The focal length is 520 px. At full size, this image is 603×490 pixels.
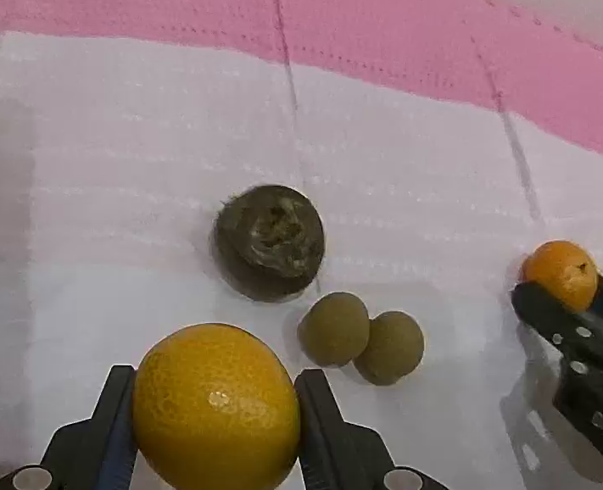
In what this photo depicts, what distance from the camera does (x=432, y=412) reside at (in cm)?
19.9

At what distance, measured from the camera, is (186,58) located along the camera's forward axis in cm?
25.3

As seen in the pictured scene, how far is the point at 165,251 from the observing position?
0.644ft

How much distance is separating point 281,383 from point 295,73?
0.204 meters

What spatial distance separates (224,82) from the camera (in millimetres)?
252

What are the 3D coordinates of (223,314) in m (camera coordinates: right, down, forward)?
(-0.029, 0.026, 0.191)

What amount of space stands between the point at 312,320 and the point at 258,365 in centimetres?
8.3

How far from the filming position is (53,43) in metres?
0.232

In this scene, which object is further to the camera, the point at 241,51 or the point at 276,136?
the point at 241,51

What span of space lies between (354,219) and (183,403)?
0.151 metres

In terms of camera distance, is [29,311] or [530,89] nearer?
[29,311]

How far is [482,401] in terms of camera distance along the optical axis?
0.686 ft

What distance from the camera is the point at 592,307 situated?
0.240 m

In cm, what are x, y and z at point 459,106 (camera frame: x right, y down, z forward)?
(9.9, -8.4, 30.5)

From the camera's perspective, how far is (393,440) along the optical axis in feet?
0.618

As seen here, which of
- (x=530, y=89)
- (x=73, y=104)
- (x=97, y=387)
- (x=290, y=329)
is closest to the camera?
(x=97, y=387)

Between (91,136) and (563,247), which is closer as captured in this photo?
(91,136)

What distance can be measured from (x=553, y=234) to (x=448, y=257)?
3.27 inches

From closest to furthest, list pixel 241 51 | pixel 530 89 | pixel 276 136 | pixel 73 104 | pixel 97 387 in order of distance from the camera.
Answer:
pixel 97 387 → pixel 73 104 → pixel 276 136 → pixel 241 51 → pixel 530 89

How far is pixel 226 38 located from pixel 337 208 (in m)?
0.117

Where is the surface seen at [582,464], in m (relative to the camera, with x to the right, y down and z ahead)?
(0.139, 0.103, 0.210)

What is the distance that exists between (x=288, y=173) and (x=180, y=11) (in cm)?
12.2

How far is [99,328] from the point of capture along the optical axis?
0.173 metres
